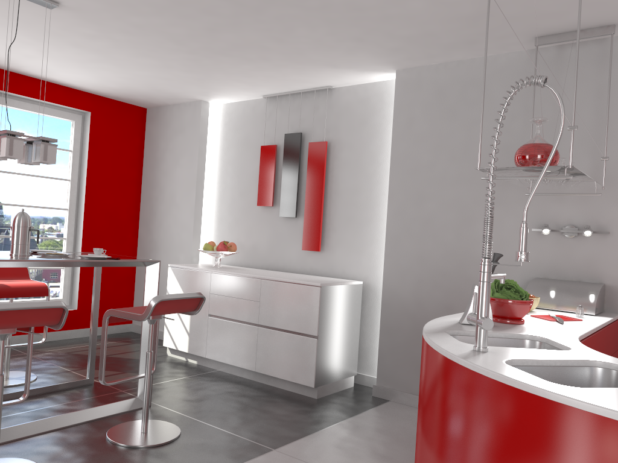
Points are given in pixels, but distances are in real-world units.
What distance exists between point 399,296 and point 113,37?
2901 mm

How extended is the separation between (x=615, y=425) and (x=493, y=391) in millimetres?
345

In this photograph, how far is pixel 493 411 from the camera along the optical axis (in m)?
1.50

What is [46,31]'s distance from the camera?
3.90 meters

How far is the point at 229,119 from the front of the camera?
18.7ft

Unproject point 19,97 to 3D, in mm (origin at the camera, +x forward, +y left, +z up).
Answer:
(5229, 2827, 1306)

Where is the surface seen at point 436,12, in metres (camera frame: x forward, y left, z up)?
(3.17, -0.76, 1.30)

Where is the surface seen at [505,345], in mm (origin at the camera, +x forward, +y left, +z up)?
(2216, -814, -474)

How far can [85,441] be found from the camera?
300 centimetres

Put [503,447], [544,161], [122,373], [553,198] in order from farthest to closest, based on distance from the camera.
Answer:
[122,373]
[553,198]
[544,161]
[503,447]

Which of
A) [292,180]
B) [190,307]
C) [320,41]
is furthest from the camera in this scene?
[292,180]

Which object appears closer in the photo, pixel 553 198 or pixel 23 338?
pixel 553 198

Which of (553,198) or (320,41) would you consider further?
(320,41)

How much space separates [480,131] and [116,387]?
316 cm

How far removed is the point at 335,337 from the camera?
423 centimetres

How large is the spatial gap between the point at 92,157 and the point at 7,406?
298 cm

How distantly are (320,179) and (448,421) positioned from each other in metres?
3.34

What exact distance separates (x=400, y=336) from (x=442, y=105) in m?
1.79

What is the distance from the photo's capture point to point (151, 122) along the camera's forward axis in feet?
20.2

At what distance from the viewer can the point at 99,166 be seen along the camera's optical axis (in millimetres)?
5796

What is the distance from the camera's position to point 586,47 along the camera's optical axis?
135 inches

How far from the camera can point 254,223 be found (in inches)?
213

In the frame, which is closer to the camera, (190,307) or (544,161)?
(544,161)
